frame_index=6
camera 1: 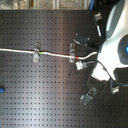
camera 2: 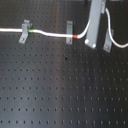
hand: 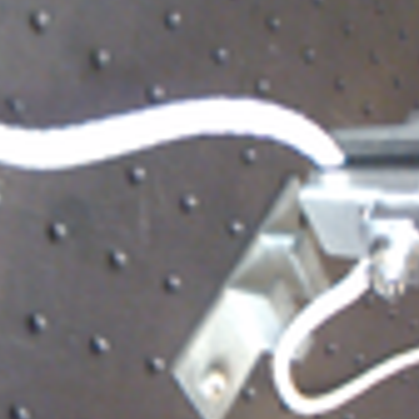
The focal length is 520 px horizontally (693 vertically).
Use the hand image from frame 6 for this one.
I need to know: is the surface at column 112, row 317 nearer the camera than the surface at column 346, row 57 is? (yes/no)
yes
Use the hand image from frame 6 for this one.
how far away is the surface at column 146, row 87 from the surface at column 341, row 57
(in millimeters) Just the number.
116
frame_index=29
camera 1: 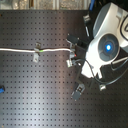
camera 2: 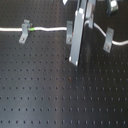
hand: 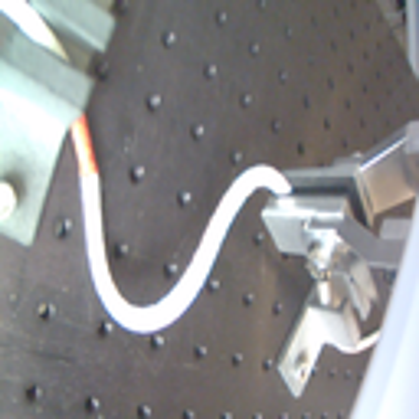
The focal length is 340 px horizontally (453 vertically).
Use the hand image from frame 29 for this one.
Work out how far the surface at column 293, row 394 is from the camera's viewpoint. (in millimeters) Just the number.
198
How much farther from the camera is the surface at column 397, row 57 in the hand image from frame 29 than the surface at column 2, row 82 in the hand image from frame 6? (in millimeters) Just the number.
148
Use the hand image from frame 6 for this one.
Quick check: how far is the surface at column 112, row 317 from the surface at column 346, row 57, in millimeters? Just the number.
159
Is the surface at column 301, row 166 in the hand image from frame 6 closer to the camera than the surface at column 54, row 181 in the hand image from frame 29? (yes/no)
no
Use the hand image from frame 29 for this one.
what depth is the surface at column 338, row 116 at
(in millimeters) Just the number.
230
